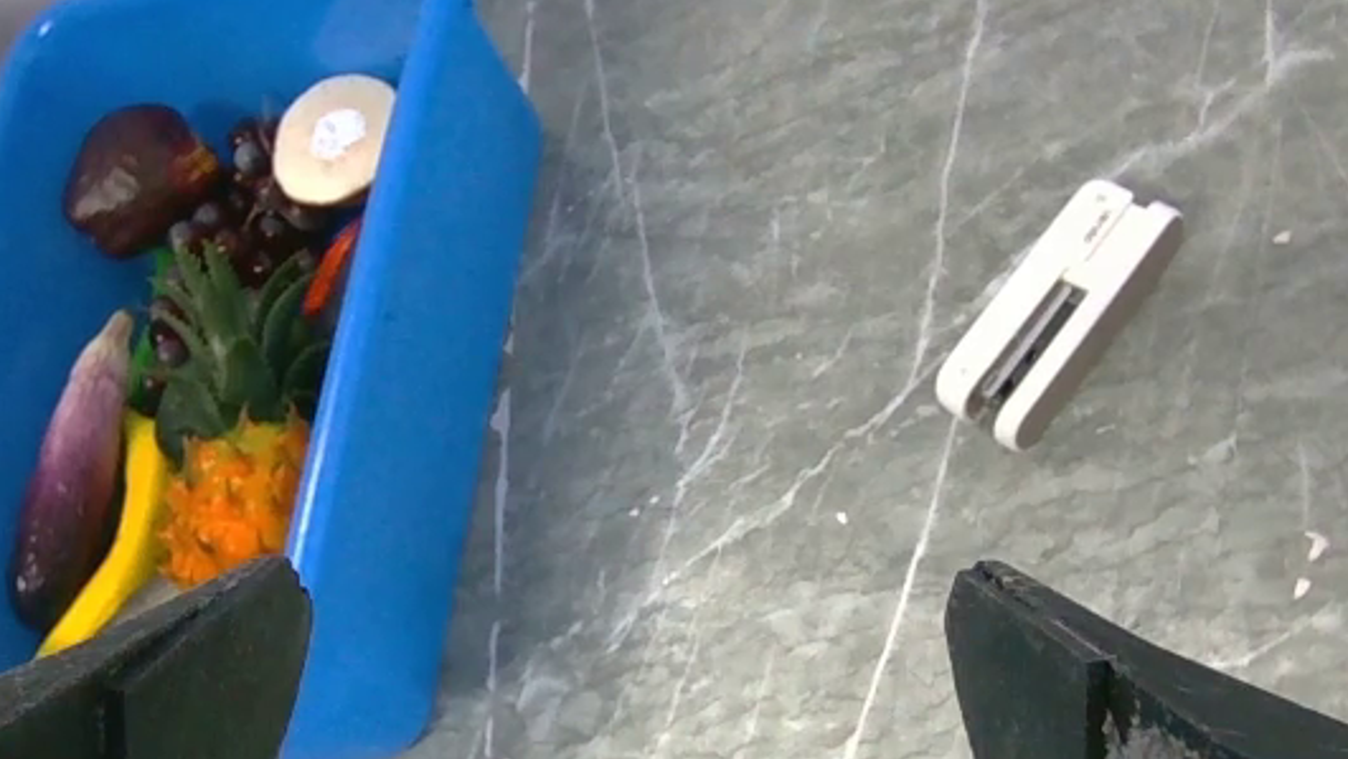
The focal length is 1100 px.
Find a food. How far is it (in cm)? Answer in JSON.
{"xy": [64, 519], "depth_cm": 55.7}
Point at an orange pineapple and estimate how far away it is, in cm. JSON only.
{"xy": [237, 404], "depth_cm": 47.9}
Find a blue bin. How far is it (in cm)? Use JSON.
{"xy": [222, 31], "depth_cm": 56.7}
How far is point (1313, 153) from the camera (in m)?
0.41
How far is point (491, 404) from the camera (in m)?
0.53
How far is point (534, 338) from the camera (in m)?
0.54
